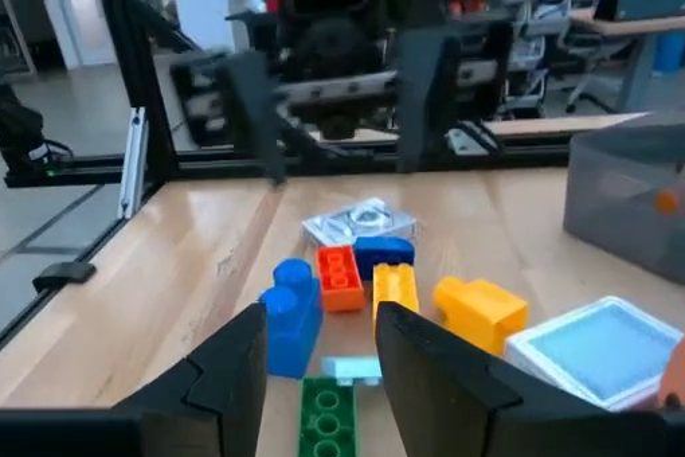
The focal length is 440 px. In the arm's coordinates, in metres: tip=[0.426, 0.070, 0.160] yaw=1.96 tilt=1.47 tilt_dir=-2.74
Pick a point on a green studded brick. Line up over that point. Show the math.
Green studded brick: pixel (327, 426)
Going straight down, the gripper lands: below the picture
Offset right in the picture ≈ 0.000 m
Offset up in the picture ≈ 0.082 m
Picture right, in the arm's axes = (cos(yaw), sin(yaw)) = (cos(1.96), sin(1.96)) = (-0.379, 0.925)
Picture up, in the arm's axes = (-sin(yaw), cos(yaw)) = (-0.925, -0.379)
Move = offset right * picture right + offset up * picture up = 0.000 * (-0.379, 0.925) + 0.082 * (-0.925, -0.379) = (-0.076, -0.031) m
Goal = tip + move = (0.426, 0.070) + (-0.076, -0.031) = (0.350, 0.039) m
Length of the move = sqrt((-0.076)^2 + (-0.031)^2) = 0.082 m
Lined up before moving (within 0.02 m)? 0.082 >= 0.02, so no
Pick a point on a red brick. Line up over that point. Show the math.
Red brick: pixel (340, 281)
Going straight down, the gripper lands: below the picture
Offset right in the picture ≈ 0.024 m
Offset up in the picture ≈ 0.206 m
Picture right, in the arm's axes = (cos(yaw), sin(yaw)) = (cos(1.96), sin(1.96)) = (-0.379, 0.925)
Picture up, in the arm's axes = (-sin(yaw), cos(yaw)) = (-0.925, -0.379)
Move = offset right * picture right + offset up * picture up = 0.024 * (-0.379, 0.925) + 0.206 * (-0.925, -0.379) = (-0.200, -0.056) m
Goal = tip + move = (0.426, 0.070) + (-0.200, -0.056) = (0.226, 0.014) m
Length of the move = sqrt((-0.200)^2 + (-0.056)^2) = 0.208 m
Lined up before moving (within 0.02 m)? 0.208 >= 0.02, so no
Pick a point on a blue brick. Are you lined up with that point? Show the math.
Blue brick: pixel (290, 320)
Going straight down, the gripper lands: below the picture
Offset right in the picture ≈ -0.016 m
Offset up in the picture ≈ 0.136 m
Picture right, in the arm's axes = (cos(yaw), sin(yaw)) = (cos(1.96), sin(1.96)) = (-0.379, 0.925)
Picture up, in the arm's axes = (-sin(yaw), cos(yaw)) = (-0.925, -0.379)
Move = offset right * picture right + offset up * picture up = -0.016 * (-0.379, 0.925) + 0.136 * (-0.925, -0.379) = (-0.120, -0.066) m
Goal = tip + move = (0.426, 0.070) + (-0.120, -0.066) = (0.306, 0.004) m
Length of the move = sqrt((-0.120)^2 + (-0.066)^2) = 0.137 m
Lined up (within 0.02 m)? 0.137 >= 0.02, so no
